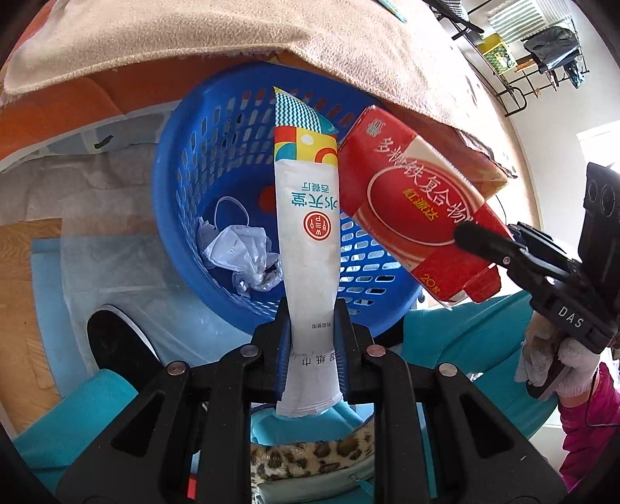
I'm trying to tell which is farther from the camera, the carton at 411,198 or the black shoe at 116,341. Return JSON. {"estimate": "black shoe"}
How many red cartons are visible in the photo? There is one red carton visible.
The face mask at 240,248 — depth, in centimetres? Return JSON. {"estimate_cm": 32.6}
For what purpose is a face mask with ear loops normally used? It is normally worn over the nose and mouth to limit the spread of germs or the inhalation of particles.
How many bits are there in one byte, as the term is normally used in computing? Eight bits.
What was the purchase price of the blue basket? The photo does not allow me to tell what the basket cost.
